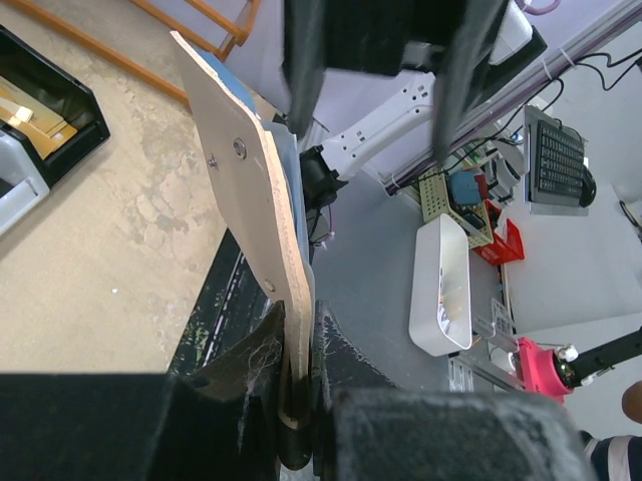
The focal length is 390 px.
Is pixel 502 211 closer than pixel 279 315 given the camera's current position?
No

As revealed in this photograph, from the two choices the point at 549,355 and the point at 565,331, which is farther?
the point at 565,331

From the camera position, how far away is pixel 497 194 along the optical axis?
151.2 cm

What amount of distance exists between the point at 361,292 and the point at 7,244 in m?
0.542

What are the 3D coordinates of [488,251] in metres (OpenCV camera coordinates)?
(1.356, 0.059, 3.256)

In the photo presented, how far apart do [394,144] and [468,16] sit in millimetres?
810

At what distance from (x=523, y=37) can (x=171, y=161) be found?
0.504m

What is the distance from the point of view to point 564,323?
268.3 cm

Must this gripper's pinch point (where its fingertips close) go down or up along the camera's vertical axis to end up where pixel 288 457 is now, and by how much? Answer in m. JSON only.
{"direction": "down", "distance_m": 0.029}

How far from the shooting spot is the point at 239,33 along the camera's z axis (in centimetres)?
60.1

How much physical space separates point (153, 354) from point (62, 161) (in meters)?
0.254

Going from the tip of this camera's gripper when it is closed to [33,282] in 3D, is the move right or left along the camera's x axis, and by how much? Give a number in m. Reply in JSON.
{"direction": "left", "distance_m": 0.311}

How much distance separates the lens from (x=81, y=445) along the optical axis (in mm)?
29

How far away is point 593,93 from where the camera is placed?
2.352m

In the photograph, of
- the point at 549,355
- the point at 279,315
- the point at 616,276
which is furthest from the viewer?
the point at 616,276

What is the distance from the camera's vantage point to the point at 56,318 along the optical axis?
1.378 feet

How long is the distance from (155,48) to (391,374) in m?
0.722

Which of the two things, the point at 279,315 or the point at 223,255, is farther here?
the point at 223,255

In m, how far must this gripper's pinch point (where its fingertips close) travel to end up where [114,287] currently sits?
0.411

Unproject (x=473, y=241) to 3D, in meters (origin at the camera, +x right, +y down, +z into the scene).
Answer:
(0.402, -0.008, 1.057)

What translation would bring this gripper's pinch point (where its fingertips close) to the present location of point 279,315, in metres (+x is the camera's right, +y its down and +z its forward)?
(-0.006, -0.003, -0.027)

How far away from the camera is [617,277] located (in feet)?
8.394

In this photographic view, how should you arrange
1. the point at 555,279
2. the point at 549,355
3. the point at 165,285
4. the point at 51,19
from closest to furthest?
the point at 165,285
the point at 51,19
the point at 549,355
the point at 555,279

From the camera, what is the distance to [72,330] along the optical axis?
0.425 meters

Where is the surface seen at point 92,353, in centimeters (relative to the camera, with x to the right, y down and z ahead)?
(-25.8, 12.1, 42.8)

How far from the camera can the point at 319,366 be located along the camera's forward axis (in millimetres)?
87

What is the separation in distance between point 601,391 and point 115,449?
2650mm
